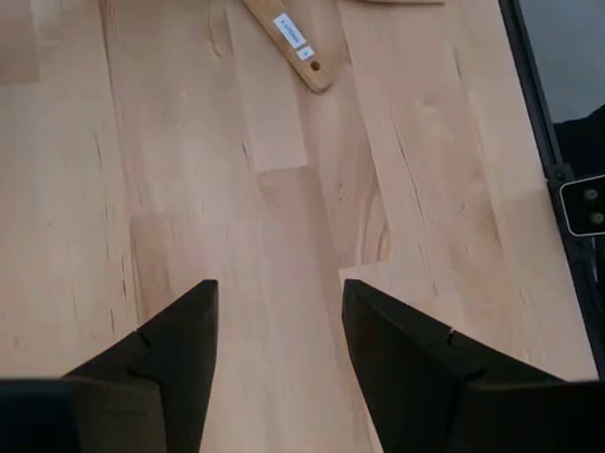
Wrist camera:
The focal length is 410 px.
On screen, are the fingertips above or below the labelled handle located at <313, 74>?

below

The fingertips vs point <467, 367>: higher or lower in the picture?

higher

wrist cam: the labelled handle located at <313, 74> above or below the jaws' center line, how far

61 mm up

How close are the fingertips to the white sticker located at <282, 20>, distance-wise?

263 mm

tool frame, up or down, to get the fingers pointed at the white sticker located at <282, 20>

up

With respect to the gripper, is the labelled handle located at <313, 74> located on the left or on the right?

right

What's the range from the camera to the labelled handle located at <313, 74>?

305 mm

